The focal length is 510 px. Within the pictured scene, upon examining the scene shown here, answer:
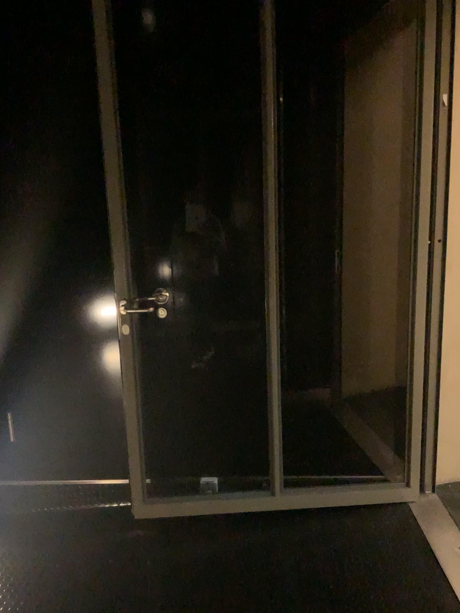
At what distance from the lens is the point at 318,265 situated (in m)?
2.41

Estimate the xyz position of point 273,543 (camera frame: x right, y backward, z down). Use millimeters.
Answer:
(196, -2273, 1085)

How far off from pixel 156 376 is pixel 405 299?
1254 millimetres

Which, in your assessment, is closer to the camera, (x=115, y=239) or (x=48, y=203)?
(x=115, y=239)

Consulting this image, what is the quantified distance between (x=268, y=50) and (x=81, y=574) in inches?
92.5

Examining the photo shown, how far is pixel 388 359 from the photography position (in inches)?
97.3

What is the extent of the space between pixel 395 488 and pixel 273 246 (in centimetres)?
136

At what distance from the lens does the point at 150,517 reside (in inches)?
97.7

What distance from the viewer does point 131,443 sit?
7.88 ft

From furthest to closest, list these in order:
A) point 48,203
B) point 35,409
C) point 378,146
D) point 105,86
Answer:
point 35,409 → point 48,203 → point 378,146 → point 105,86

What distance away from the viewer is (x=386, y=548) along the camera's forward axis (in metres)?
2.16

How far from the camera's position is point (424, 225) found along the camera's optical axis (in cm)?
225

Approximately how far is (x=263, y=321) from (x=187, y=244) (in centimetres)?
51

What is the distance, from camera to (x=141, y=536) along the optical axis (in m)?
2.40

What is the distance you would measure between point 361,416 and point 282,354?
20.6 inches

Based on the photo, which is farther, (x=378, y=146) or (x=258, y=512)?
(x=258, y=512)

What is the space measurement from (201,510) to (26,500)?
981mm

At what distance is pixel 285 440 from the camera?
8.54 ft

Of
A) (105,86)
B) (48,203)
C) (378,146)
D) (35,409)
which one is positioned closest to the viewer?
(105,86)

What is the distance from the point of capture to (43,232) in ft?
8.05

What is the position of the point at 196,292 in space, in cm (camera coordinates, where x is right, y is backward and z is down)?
(-16, -247, -4)

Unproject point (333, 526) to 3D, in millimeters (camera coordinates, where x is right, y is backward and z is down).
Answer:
(475, -2334, 1038)

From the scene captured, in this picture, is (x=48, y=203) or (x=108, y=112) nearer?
(x=108, y=112)
